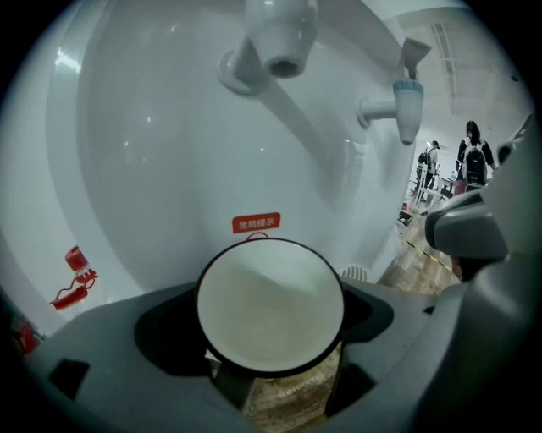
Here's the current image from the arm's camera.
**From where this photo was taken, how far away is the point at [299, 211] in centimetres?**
9.0 cm.

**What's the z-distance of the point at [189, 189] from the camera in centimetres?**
5.6 cm.

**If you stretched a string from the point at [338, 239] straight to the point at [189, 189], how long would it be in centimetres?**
13.4 cm.

